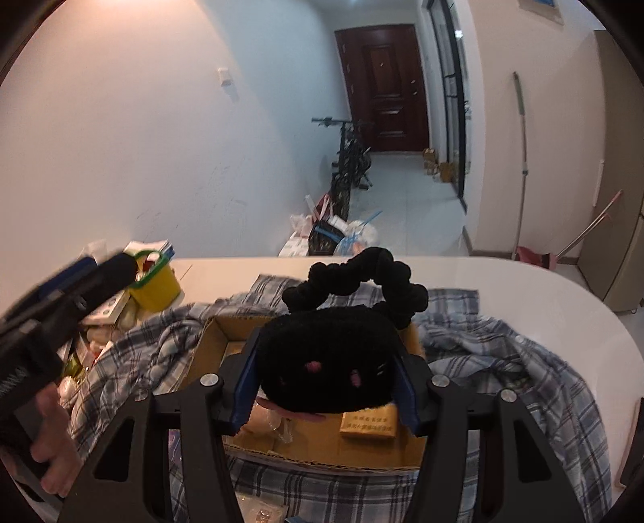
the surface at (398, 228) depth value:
1.89 meters
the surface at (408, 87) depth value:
2.82 meters
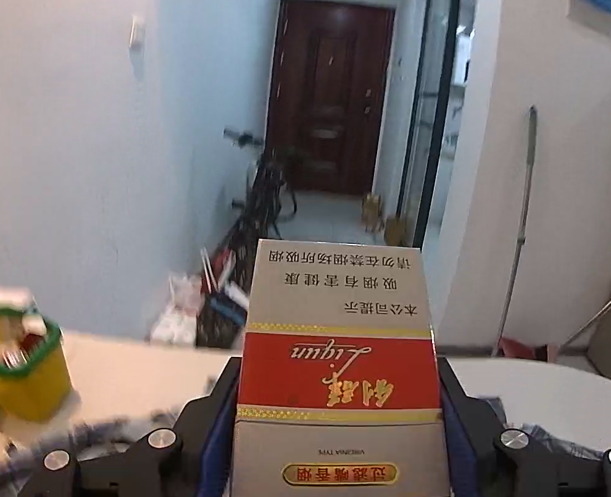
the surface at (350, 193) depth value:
4.22 meters
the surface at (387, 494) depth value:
0.07 meters
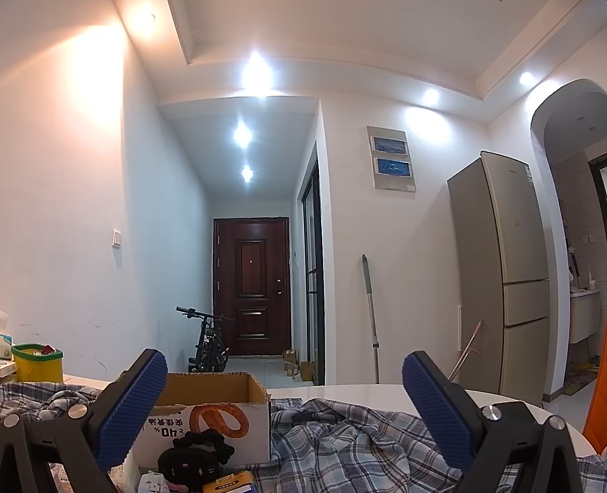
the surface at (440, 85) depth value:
1.78 meters
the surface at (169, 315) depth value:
2.19 meters
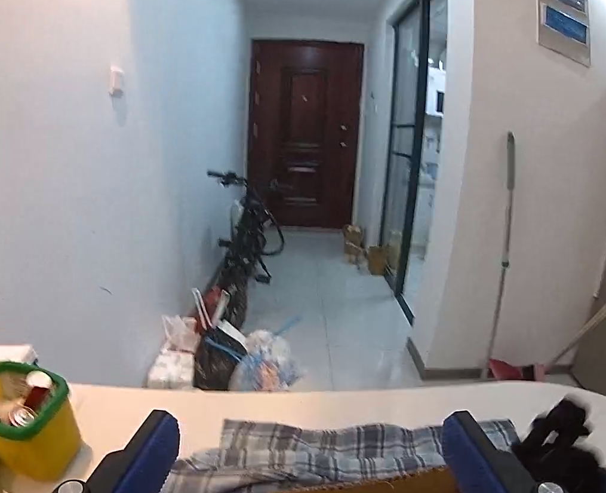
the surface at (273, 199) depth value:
4.16 meters
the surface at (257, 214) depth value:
2.49 meters
